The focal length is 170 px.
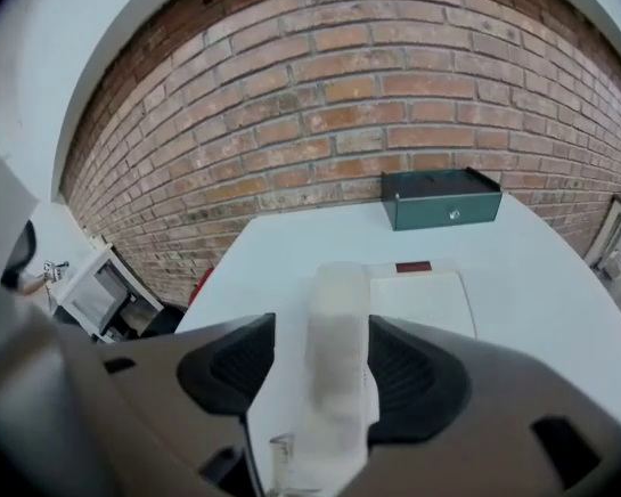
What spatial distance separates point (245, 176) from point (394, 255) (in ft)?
1.41

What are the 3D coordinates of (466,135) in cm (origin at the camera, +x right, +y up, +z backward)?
(37.9, 26.8, -27.2)

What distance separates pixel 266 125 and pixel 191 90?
24.5cm

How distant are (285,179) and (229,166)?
0.554 ft

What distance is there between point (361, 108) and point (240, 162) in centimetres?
33.5

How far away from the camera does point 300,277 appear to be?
0.30 m

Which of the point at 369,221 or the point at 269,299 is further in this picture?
the point at 369,221

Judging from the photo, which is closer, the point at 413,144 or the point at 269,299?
the point at 269,299

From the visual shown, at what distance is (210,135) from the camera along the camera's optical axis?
37.6cm

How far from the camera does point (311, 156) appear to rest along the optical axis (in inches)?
15.20

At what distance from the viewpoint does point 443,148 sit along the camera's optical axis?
310mm

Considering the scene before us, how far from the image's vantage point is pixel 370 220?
378mm

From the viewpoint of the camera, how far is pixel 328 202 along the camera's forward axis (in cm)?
46.1

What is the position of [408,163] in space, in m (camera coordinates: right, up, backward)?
(0.240, 0.205, -0.355)

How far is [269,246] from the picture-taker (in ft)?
1.29

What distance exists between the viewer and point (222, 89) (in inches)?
11.60

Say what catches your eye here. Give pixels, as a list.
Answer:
- smooth cream plastic telephone handset [333, 380]
- matt white worktop [542, 282]

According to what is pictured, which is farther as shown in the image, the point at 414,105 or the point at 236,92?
the point at 236,92
